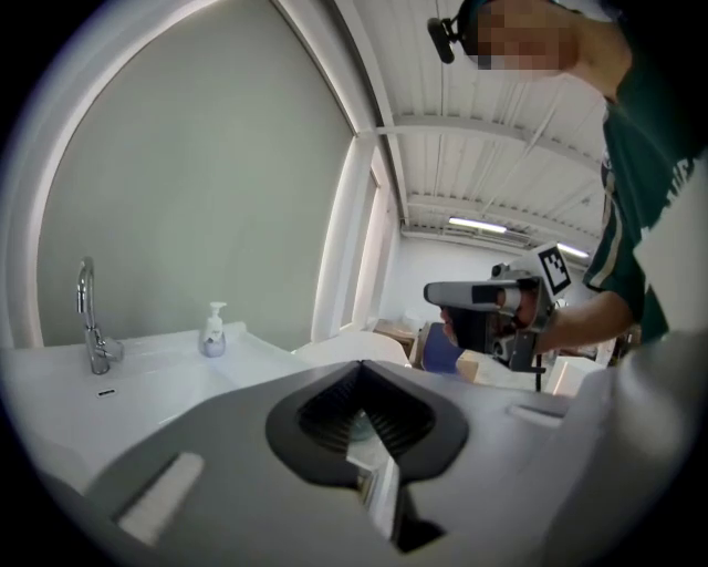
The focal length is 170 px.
Report the depth value at the soap bottle at (x=212, y=331). Use m.

From where the picture was taken, the soap bottle at (x=212, y=331) is about 0.38 m away.

How far is the surface at (x=417, y=198) from me, looking through this camera in m?

The surface at (x=417, y=198) is at a depth of 2.84 m.

If I'm looking through this camera, how far away is the surface at (x=415, y=181) in m?

The depth of the surface at (x=415, y=181) is 2.46 m.

Can you tell how far the surface at (x=352, y=168) is from the camera in m?

From the viewpoint of this photo, the surface at (x=352, y=168) is 1.38 m away.

Given the surface at (x=431, y=158) and the surface at (x=461, y=192), return the one closer to the camera.

When the surface at (x=431, y=158) and the surface at (x=461, y=192) are compared by distance to the camera, the closer is the surface at (x=431, y=158).

Say which is more distant from the camera: the surface at (x=498, y=206) or the surface at (x=300, y=257).

Depth comparison of the surface at (x=498, y=206) and the surface at (x=300, y=257): the farther is the surface at (x=498, y=206).

how far is the surface at (x=352, y=168) from the soap bottle at (x=212, y=331) in real life
Use m.

The soap bottle at (x=212, y=331) and the surface at (x=352, y=168) sit about 1.60 m from each other.

